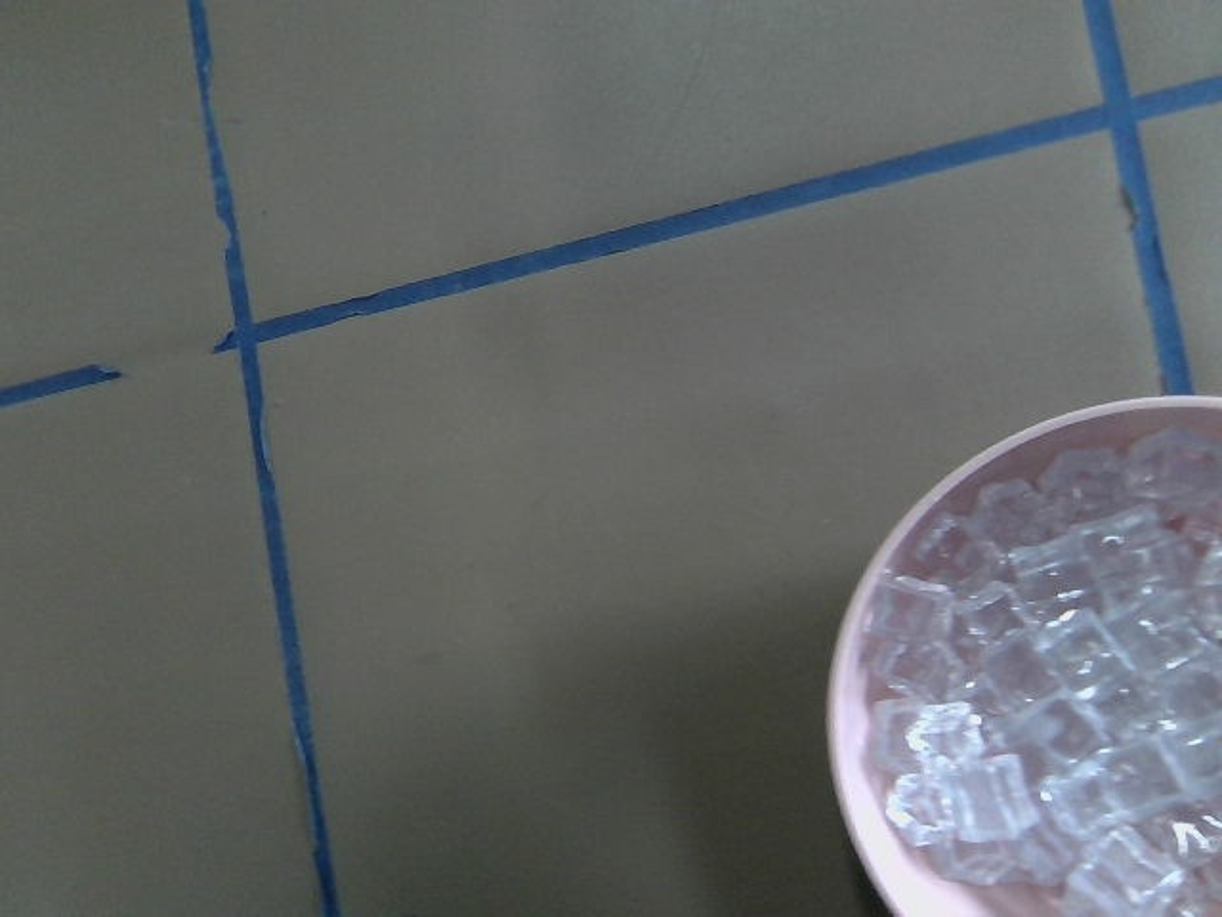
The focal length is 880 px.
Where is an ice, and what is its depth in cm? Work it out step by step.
Position in the image: (909, 606)
Opposite edges: (906, 640), (917, 580)
Size in pixels = √((917 - 906)² + (640 - 580)²) = 61 px
True size ≈ 2.2 cm
Distance = focal length × true size / size in pixels = 880 × 2.2 / 61 = 31.7 cm
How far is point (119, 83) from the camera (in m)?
0.460
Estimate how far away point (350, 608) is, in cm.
42.7
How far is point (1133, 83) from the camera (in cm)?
35.6
